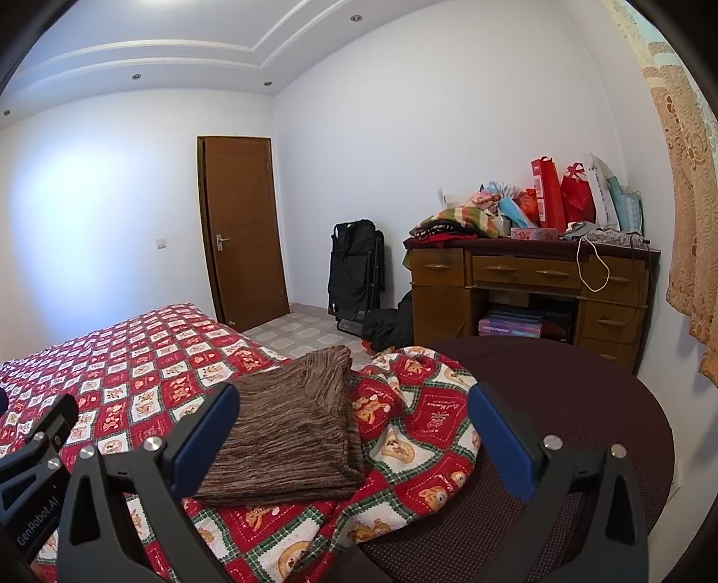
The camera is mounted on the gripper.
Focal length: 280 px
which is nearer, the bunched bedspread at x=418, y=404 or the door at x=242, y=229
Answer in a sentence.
Looking at the bunched bedspread at x=418, y=404 and the door at x=242, y=229, what sits nearer the lens is the bunched bedspread.
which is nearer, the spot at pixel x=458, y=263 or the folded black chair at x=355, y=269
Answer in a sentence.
Looking at the spot at pixel x=458, y=263 and the folded black chair at x=355, y=269, what sits nearer the lens is the spot at pixel x=458, y=263.
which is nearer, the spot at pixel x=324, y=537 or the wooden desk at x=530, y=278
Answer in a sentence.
Looking at the spot at pixel x=324, y=537 and the wooden desk at x=530, y=278, what sits nearer the lens is the spot at pixel x=324, y=537.
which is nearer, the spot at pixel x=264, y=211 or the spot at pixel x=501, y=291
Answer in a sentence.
Looking at the spot at pixel x=264, y=211 and the spot at pixel x=501, y=291, what sits nearer the lens is the spot at pixel x=501, y=291.
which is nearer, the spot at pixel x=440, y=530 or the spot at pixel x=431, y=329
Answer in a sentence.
Looking at the spot at pixel x=440, y=530 and the spot at pixel x=431, y=329, what sits nearer the lens is the spot at pixel x=440, y=530.
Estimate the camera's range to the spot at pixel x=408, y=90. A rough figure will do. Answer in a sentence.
Along the camera's viewing axis, the spot at pixel x=408, y=90 is 1.5 metres out.
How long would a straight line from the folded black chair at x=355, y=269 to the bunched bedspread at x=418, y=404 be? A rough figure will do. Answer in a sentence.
In the real scene, the folded black chair at x=355, y=269 and the bunched bedspread at x=418, y=404 are separated by 1.8 metres, point to point.
